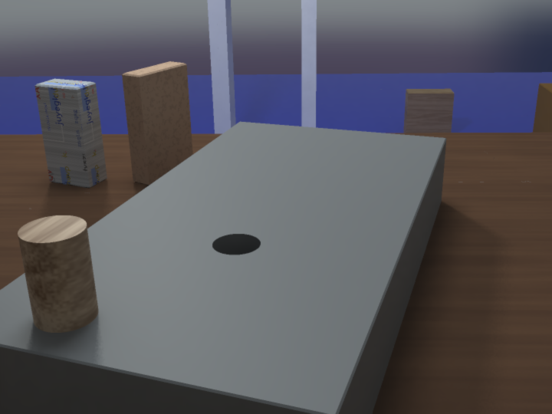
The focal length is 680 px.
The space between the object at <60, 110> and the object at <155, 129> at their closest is 0.016 m.
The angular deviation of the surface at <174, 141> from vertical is 0 deg.
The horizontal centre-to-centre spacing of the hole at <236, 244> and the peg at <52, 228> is 0.062 m.
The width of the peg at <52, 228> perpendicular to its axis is 0.017 m.
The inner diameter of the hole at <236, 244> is 0.016 m.
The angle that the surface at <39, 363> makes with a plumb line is 0 deg.
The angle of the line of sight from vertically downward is 67 deg.
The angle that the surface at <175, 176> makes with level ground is 0 deg.
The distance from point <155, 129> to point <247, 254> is 0.166 m.
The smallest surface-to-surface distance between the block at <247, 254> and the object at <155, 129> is 0.037 m.
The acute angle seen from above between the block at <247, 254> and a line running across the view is 71 deg.
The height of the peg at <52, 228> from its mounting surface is 0.026 m.
